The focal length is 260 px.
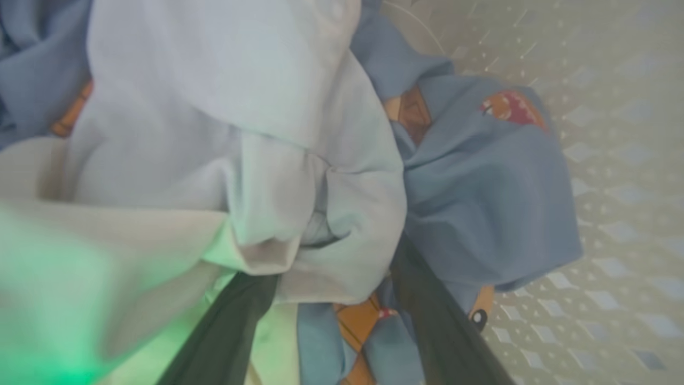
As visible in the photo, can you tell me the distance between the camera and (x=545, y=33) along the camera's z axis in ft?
0.45

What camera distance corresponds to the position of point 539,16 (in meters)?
0.13

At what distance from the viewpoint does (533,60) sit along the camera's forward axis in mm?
143

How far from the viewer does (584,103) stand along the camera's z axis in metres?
0.14

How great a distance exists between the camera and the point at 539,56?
0.463 feet

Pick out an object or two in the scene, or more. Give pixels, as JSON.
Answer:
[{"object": "clothes", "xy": [471, 203]}]
